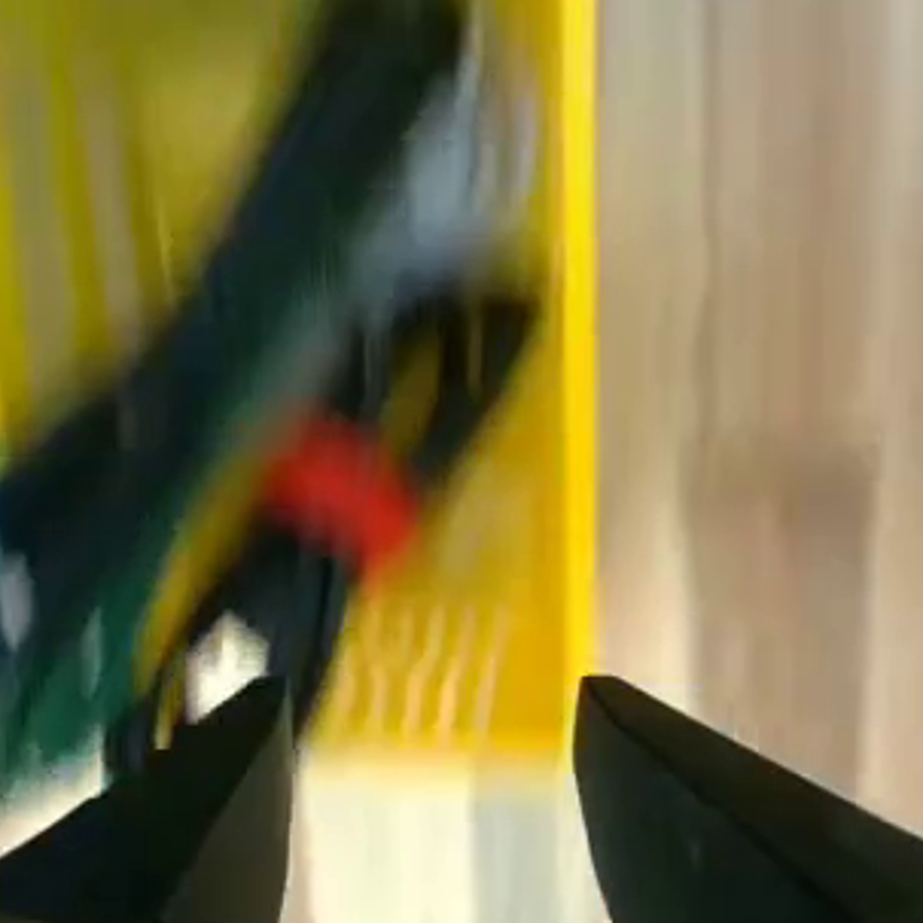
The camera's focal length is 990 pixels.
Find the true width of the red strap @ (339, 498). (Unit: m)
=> 0.027 m
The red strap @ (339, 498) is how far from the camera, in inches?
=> 6.8 in
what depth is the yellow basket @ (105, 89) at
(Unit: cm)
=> 20.5 cm
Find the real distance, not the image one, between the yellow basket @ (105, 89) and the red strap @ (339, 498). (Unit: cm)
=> 10.5 cm
